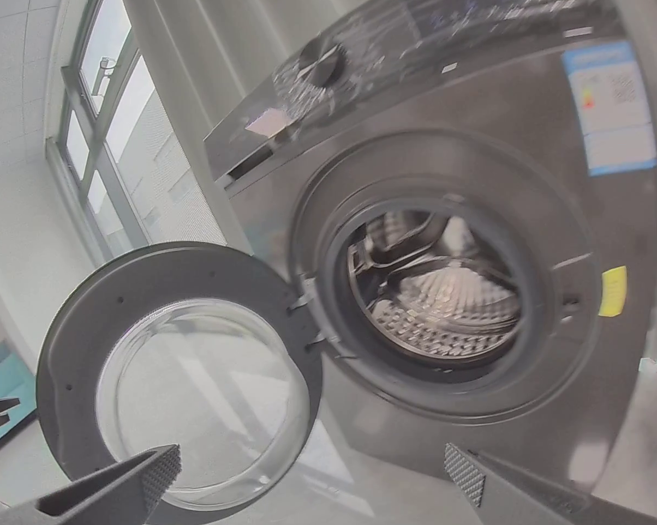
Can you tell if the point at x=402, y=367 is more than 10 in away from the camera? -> yes
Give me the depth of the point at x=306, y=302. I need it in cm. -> 49.0
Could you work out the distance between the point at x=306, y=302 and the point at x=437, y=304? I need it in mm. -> 334
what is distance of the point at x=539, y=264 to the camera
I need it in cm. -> 26.8
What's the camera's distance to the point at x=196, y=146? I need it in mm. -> 1068
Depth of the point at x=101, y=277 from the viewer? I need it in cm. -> 28.7
